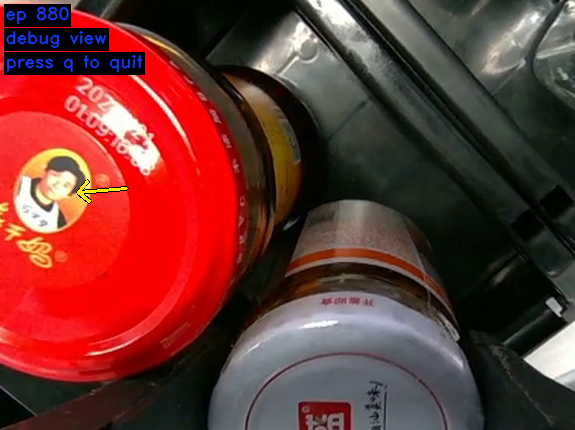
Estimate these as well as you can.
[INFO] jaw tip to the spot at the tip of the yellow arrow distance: 7.9 centimeters
